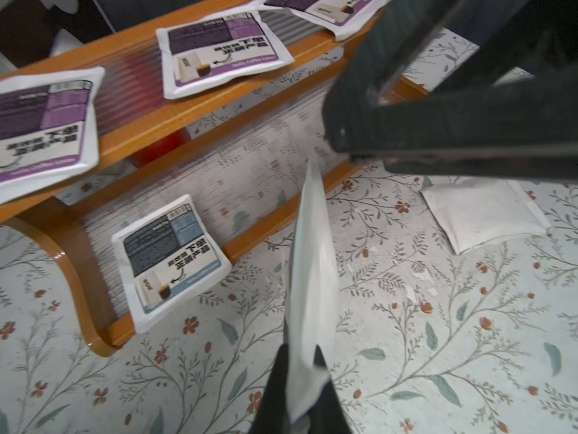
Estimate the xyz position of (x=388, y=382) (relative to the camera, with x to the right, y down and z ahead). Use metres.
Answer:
(0.092, 0.143, 0.227)

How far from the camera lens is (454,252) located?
0.280 m

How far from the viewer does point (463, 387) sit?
22.0cm

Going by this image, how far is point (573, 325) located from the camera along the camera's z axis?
23.5 centimetres

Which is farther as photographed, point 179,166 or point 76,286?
point 179,166

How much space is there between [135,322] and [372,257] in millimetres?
247

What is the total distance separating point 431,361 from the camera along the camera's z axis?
231 mm

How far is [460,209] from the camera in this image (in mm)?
300

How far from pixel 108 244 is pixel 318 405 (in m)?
0.340

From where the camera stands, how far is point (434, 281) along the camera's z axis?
0.873 feet

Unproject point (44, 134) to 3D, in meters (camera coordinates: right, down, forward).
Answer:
(-0.159, -0.050, 0.168)

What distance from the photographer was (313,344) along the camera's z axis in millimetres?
77

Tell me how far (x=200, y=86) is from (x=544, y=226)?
15.18 inches

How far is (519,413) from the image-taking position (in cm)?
20.8

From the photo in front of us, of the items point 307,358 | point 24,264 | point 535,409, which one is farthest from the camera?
point 24,264

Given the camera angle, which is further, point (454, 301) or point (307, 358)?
point (454, 301)

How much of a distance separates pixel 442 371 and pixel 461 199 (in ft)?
0.627

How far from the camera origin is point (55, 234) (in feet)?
0.857

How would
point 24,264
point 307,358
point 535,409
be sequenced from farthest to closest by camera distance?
point 24,264, point 535,409, point 307,358

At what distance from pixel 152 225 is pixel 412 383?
1.007ft

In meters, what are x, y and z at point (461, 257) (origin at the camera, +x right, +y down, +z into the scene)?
(0.197, 0.042, 0.276)

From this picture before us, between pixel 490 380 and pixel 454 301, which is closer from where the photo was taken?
pixel 490 380

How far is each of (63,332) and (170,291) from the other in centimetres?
13.3
